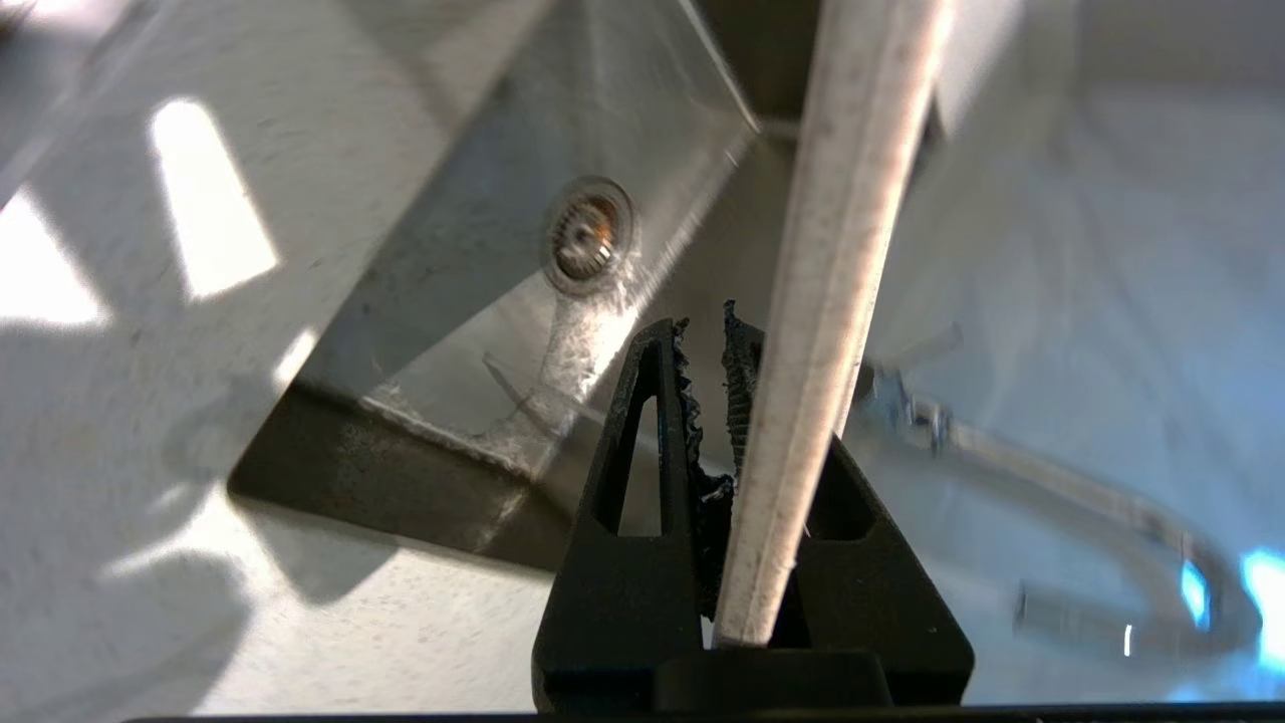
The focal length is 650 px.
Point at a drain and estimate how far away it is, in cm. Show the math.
Location: (590, 222)
Endpoints: (575, 293), (603, 178)
Size in the image = sqrt((603 - 575)**2 + (293 - 178)**2) = 118 px
Physical size ~ 11.6 cm
Depth = focal length * physical size / size in the image = 650 * 11.6 / 118 = 63.9 cm
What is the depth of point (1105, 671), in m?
0.49
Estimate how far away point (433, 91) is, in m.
0.25
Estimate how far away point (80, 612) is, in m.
0.23
